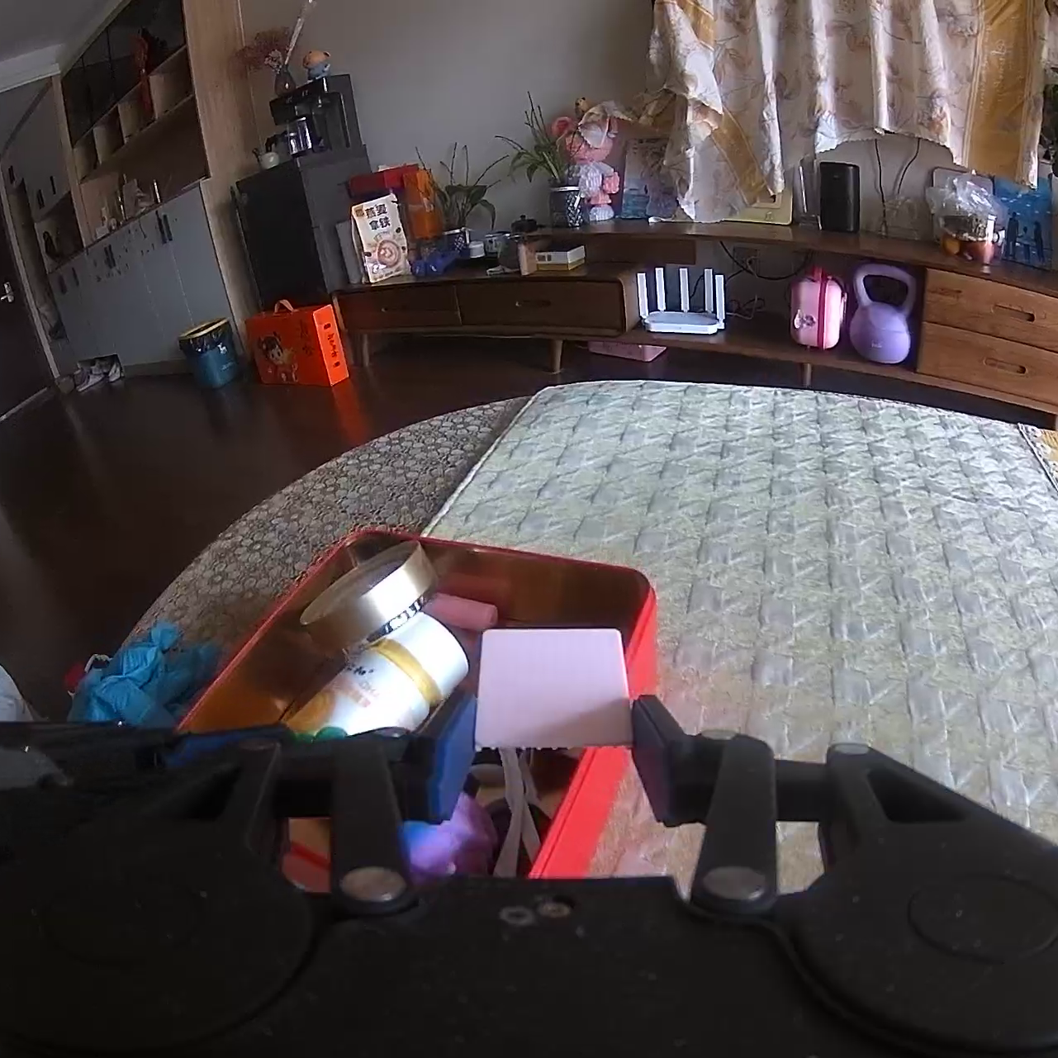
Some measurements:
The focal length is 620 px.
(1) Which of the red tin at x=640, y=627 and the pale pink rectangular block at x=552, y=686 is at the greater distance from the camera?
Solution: The red tin
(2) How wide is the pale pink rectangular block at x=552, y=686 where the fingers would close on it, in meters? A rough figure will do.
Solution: ~0.04 m
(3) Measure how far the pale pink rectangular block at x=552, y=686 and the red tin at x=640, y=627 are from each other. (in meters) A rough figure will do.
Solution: ~0.12 m
